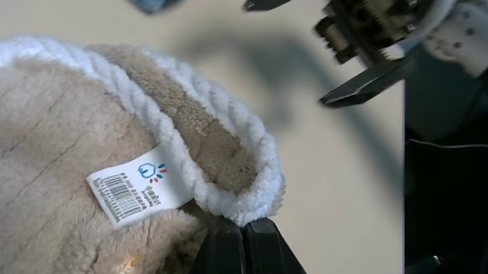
With the gripper opened to 3 in, will the small white tag near x=130, y=187 fit between the fingers?

Yep.

